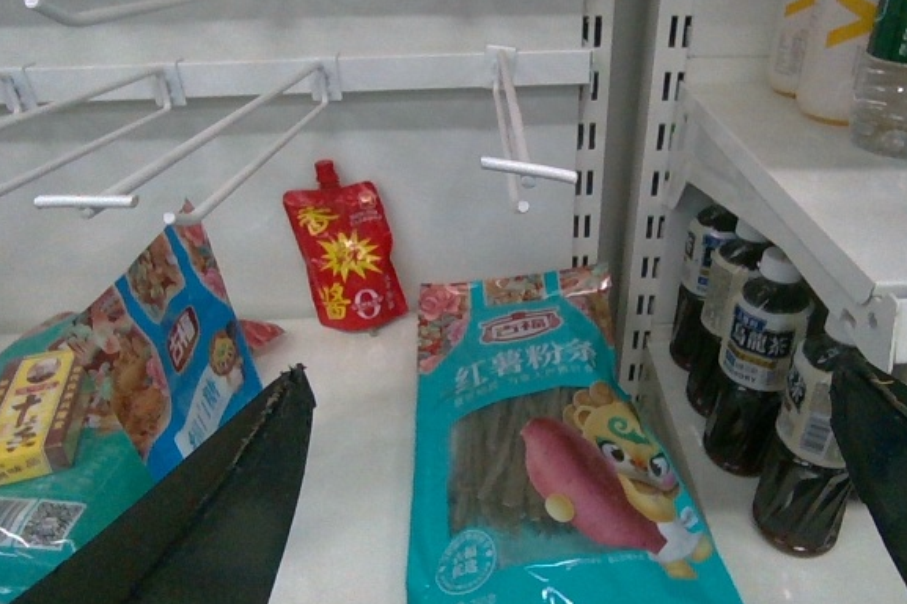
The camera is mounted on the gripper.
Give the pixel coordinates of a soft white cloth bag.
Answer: Not visible.
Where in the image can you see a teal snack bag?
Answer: [544, 460]
